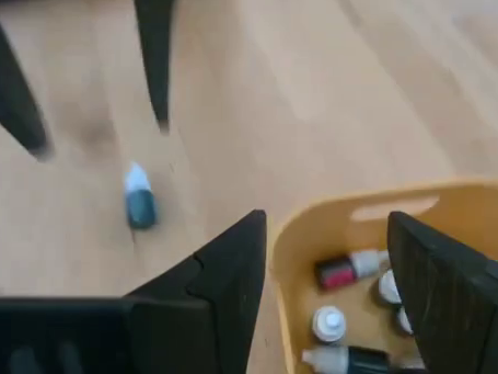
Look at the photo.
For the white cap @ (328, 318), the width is 1.7 centimetres.
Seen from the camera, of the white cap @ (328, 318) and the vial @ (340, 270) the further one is the vial.
